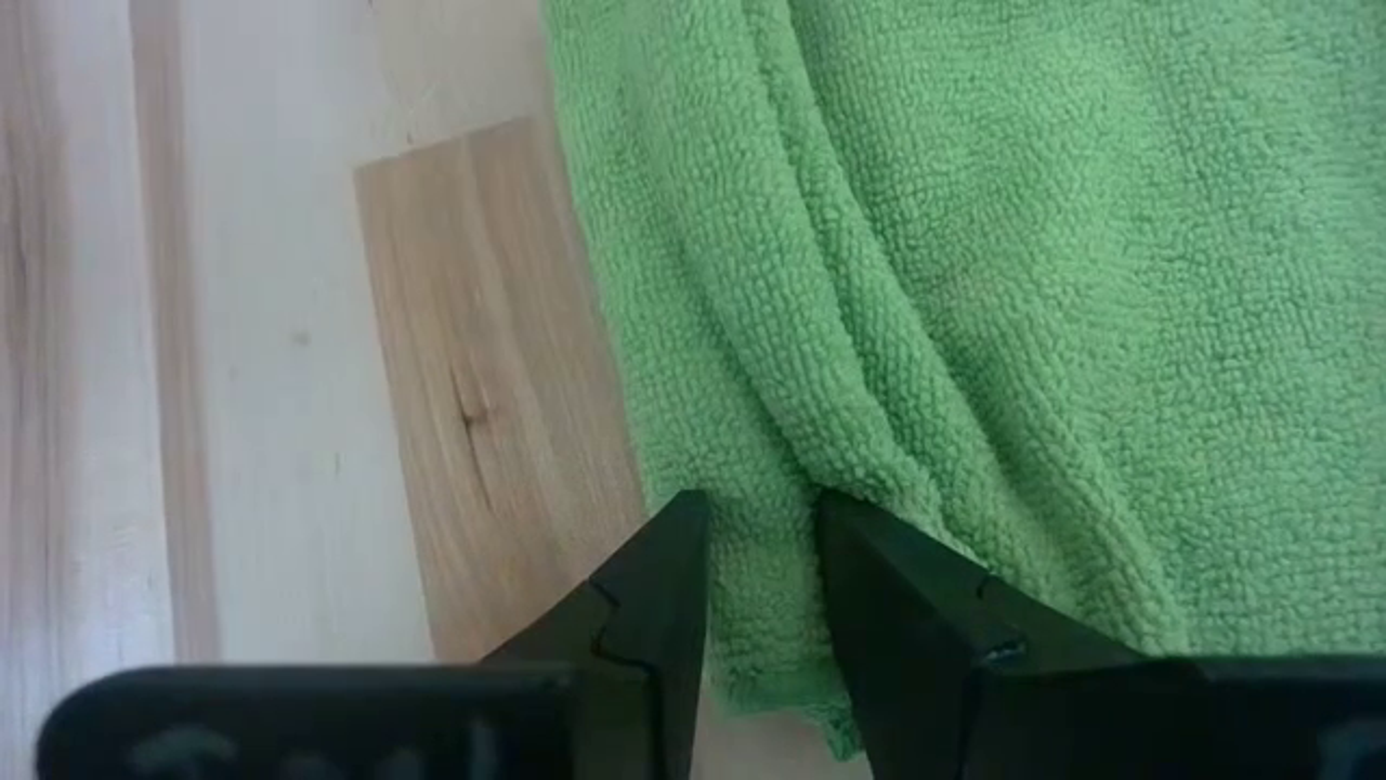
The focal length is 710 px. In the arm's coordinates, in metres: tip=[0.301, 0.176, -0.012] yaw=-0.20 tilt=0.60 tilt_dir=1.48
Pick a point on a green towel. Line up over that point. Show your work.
Green towel: pixel (763, 469)
Going straight down, the gripper lands at: (760, 513)
Gap right in the picture ≈ 0.001 m
Gap up in the picture ≈ 0.006 m
Picture right, in the arm's axes = (cos(yaw), sin(yaw)) = (cos(-0.20), sin(-0.20)) = (0.980, -0.199)
Picture up, in the arm's axes = (-sin(yaw), cos(yaw)) = (0.199, 0.980)
Move = gap right * picture right + gap up * picture up = 0.001 * (0.980, -0.199) + 0.006 * (0.199, 0.980) = (0.002, 0.006) m
Goal = tip + move = (0.301, 0.176) + (0.002, 0.006) = (0.303, 0.182) m
Distance to move = sqrt(0.002^2 + 0.006^2) = 0.006 m
Lined up already (within 0.02 m)? 0.006 < 0.02, so yes
